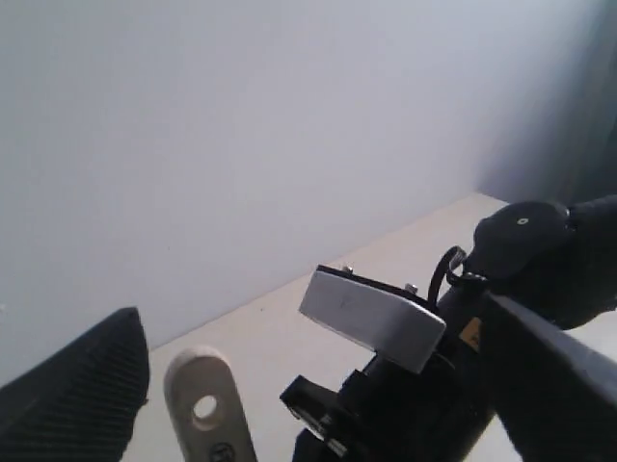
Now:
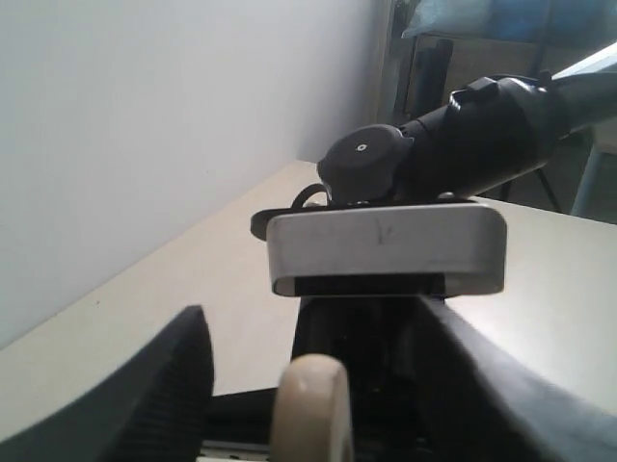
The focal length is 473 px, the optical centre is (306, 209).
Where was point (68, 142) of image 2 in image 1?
[267, 166]
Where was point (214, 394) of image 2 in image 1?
on the gripper
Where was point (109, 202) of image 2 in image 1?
[292, 219]
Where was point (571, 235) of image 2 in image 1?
out of view
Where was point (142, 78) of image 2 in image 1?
[337, 110]
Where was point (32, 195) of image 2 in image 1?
[232, 208]
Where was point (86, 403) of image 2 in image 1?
on the gripper
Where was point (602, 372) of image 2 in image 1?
out of view
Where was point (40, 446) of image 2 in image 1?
on the gripper
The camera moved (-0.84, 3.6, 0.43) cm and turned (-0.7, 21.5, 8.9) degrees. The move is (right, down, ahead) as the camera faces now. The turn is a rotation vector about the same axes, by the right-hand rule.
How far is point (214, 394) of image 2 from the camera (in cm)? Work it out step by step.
In image 1: it moves with the camera, so can't triangulate
Depth by eye ~ 10.2 cm
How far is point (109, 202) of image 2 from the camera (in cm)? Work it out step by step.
In image 1: (292, 219)
Lens distortion: small
Without the rotation = (292, 219) rotated by (0.7, -21.5, -8.9) degrees = (106, 231)
Disparity in y = 231 - 202 = 29 px
Pixels from centre = 231 - 209 = 22 px
Depth = (focal length * move down - pixels from centre * move ahead) / disparity = (473 * 3.6 - 22 * 0.43) / 29 = (1702.8 - 9.46) / 29 = 1693.34 / 29 = 58.4 cm
